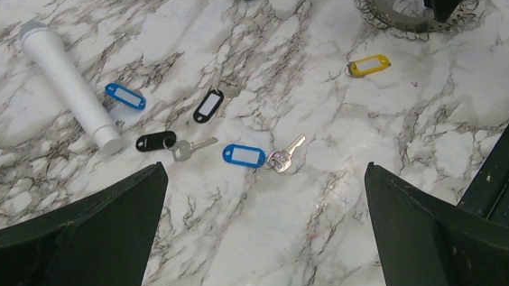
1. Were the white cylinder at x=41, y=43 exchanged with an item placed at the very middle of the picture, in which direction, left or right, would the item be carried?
left
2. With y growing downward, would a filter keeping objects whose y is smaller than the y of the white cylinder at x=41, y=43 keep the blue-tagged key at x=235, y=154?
no
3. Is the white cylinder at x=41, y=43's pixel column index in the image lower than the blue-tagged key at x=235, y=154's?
yes
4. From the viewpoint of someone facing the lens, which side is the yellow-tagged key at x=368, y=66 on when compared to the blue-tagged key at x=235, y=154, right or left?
left
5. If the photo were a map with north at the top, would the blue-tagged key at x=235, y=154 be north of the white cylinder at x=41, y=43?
no
